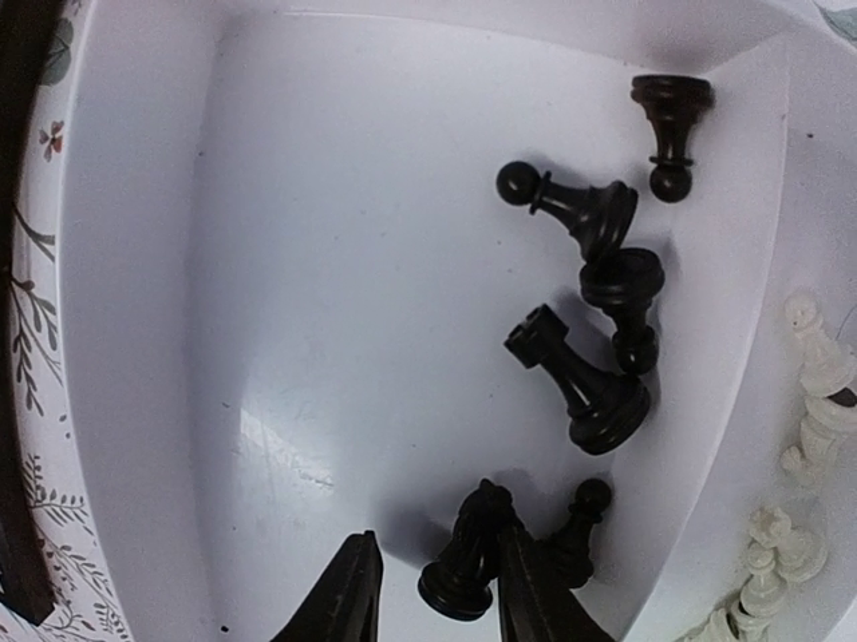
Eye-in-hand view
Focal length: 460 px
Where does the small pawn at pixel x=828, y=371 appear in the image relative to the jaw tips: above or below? Above.
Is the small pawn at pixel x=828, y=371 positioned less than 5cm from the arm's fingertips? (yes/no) No.
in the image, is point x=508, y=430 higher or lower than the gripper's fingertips Higher.
